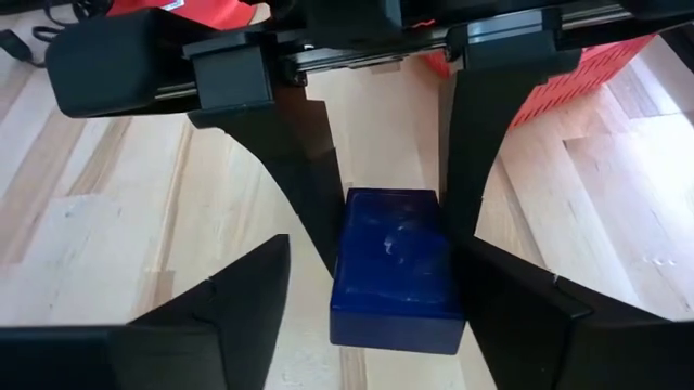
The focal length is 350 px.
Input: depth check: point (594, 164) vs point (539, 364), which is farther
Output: Point (594, 164)
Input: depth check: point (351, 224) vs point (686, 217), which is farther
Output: Point (686, 217)
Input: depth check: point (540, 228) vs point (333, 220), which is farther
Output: Point (540, 228)
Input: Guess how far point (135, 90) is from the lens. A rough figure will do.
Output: 4 inches
